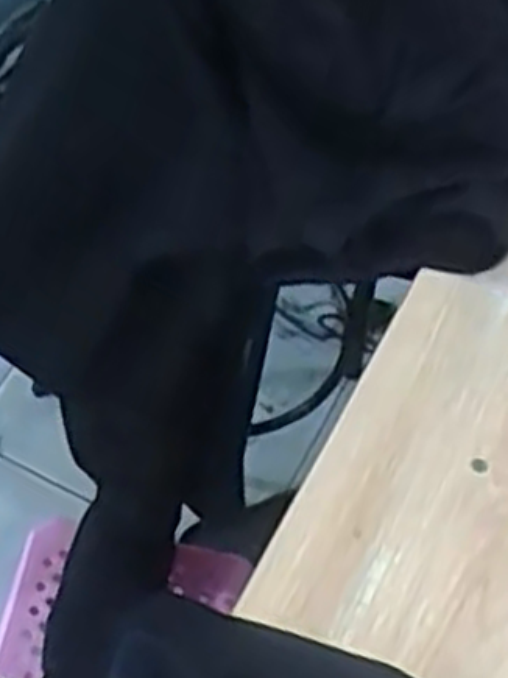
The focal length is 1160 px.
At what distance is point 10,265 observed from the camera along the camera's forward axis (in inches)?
30.82

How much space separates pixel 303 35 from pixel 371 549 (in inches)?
11.33

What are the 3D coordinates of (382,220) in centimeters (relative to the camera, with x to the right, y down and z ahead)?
(7.1, -6.6, 66.3)

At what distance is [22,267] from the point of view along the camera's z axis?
0.778m

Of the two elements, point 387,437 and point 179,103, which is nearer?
point 387,437

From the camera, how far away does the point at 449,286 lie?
65.5cm

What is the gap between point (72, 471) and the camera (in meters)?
1.434

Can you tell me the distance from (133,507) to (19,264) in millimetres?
288

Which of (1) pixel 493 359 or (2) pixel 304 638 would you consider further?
(1) pixel 493 359

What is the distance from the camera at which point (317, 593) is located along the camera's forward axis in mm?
528

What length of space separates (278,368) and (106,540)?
62.6 cm

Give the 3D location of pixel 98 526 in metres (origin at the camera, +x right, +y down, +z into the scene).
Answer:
(-0.139, 0.168, 1.027)

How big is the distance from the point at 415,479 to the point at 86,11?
332 millimetres

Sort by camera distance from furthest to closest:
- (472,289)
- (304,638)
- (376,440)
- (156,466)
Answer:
1. (156,466)
2. (472,289)
3. (376,440)
4. (304,638)

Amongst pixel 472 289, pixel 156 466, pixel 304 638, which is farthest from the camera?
pixel 156 466

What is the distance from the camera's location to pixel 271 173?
67.9 cm

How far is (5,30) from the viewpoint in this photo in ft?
5.352

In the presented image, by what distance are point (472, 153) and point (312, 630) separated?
0.292 meters

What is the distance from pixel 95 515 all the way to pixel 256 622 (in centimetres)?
53.7

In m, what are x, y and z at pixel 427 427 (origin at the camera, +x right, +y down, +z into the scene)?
(0.087, 0.045, 0.595)

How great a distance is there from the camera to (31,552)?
3.538 feet

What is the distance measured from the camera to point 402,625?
530mm

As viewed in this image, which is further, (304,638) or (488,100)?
(488,100)
